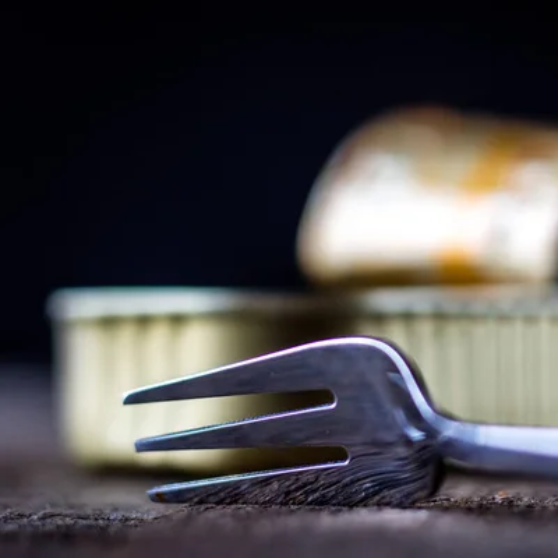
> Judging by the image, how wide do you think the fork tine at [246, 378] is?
0.4 centimeters
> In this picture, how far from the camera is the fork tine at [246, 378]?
20.8 centimeters
